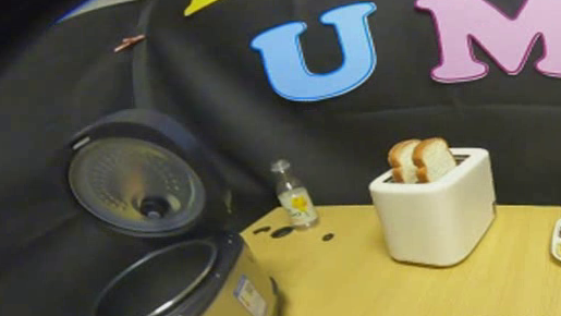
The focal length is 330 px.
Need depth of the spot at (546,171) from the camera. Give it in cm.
The camera is separated from the spot at (546,171) by 48.6 cm.

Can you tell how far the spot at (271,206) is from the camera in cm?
The range from the camera to the spot at (271,206) is 105.7 cm.

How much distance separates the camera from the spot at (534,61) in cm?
From where the picture was taken, the spot at (534,61) is about 44.8 cm away.

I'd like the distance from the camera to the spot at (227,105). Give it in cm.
Looking through the camera, the spot at (227,105) is about 97.0 cm away.

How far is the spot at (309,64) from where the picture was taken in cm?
The z-distance from the camera to the spot at (309,64) is 76.4 cm.

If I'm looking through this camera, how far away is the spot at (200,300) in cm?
In camera coordinates, the spot at (200,300) has a depth of 28.9 cm.

